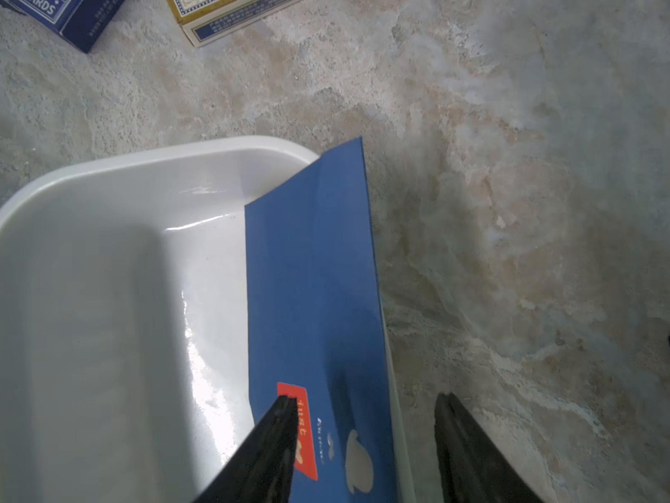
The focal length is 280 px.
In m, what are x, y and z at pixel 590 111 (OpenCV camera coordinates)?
(0.170, -0.087, 0.171)

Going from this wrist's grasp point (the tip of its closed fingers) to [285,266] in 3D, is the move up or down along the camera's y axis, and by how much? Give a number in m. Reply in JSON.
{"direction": "up", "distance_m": 0.043}

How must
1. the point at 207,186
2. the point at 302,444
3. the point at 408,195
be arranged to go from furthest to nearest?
the point at 408,195 → the point at 207,186 → the point at 302,444

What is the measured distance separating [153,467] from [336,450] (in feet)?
0.457

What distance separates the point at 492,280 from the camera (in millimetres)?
174

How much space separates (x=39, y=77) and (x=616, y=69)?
37.6cm

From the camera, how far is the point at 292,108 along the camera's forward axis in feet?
0.608

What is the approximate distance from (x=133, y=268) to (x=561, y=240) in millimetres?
270

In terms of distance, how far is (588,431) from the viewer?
168mm

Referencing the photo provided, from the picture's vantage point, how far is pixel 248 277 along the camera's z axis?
171 millimetres

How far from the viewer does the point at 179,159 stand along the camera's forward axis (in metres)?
0.132

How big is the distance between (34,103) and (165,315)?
15.0 cm

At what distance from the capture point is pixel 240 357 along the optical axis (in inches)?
7.15

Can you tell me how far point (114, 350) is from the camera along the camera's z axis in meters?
0.169

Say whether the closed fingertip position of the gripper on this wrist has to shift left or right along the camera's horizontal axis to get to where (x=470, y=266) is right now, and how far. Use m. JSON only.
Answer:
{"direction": "right", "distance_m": 0.078}

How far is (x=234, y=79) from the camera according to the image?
18.9cm

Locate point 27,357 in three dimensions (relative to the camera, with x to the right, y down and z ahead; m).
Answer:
(-0.129, 0.042, 0.133)

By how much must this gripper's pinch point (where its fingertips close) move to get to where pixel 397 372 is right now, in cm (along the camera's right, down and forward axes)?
(3.1, 2.2, 8.2)

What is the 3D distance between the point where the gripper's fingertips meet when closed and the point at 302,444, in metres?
0.045

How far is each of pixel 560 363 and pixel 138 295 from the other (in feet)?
0.879

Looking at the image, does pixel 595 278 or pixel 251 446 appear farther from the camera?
pixel 595 278

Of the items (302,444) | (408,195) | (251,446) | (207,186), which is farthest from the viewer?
(408,195)

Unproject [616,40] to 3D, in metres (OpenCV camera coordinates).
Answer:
(0.190, -0.133, 0.171)

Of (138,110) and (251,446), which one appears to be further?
(138,110)

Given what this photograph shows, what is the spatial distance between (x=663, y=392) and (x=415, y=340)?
0.549 ft

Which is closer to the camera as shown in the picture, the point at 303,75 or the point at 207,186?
the point at 207,186

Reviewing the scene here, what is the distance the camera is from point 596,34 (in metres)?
0.172
